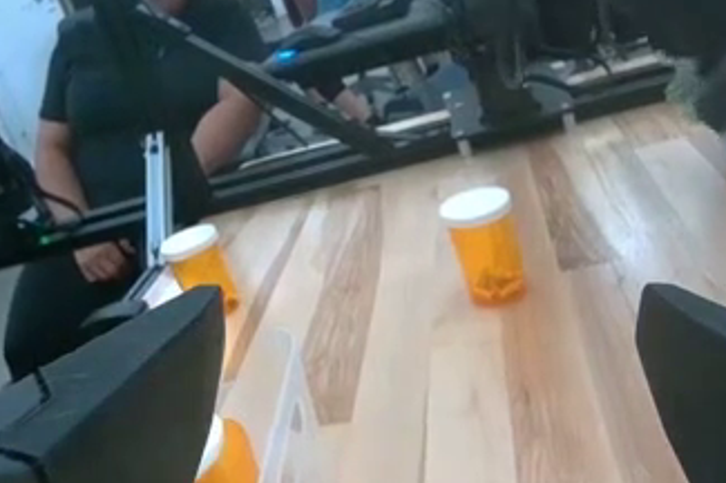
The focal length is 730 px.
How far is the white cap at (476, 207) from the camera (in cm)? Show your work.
Actual size ≈ 4.4 cm
Edge pixels: (440, 216), (510, 199)
Size in pixels = √((510 - 440)² + (216 - 199)²) = 72 px
Depth = focal length · actual size / size in pixels = 730 · 4.4 / 72 = 44.6 cm
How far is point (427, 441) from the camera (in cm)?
36.8
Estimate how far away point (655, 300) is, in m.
0.103
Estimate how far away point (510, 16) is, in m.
0.682
